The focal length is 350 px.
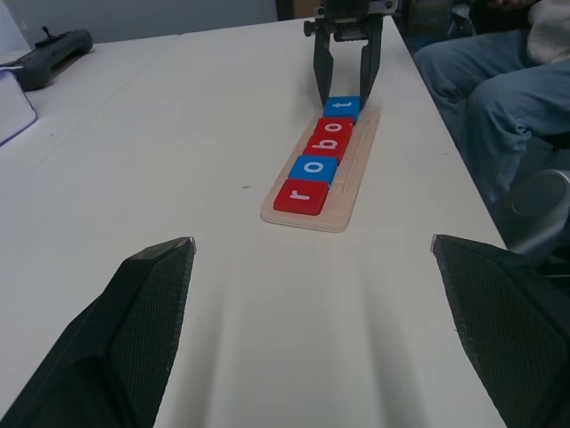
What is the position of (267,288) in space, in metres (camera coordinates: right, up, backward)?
(-0.010, -0.041, -0.200)

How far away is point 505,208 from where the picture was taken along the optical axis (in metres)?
0.376

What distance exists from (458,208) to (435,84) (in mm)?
883

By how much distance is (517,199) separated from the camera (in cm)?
36.3

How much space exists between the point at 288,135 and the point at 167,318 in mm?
269

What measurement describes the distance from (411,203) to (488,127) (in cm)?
81.6

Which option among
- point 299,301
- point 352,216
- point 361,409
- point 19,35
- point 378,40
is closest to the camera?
point 361,409

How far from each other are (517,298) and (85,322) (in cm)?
8.1

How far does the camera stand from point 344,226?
0.743 ft

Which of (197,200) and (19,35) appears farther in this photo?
(19,35)

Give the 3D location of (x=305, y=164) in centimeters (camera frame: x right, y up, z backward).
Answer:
(1.6, 4.0, -27.5)

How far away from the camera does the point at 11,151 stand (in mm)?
388

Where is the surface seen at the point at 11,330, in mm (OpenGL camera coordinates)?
(-160, -67, -202)

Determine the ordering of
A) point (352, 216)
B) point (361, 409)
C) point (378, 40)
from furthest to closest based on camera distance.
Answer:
point (378, 40) → point (352, 216) → point (361, 409)

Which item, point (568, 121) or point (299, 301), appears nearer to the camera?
point (299, 301)

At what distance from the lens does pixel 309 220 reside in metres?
0.233

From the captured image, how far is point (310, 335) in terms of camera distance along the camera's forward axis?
0.576 ft

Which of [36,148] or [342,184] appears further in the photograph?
[36,148]

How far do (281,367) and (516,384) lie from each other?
0.379 ft

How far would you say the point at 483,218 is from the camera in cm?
22.2

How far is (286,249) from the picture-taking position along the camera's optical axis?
222mm

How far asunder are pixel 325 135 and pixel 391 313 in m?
0.176

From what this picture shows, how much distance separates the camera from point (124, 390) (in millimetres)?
61
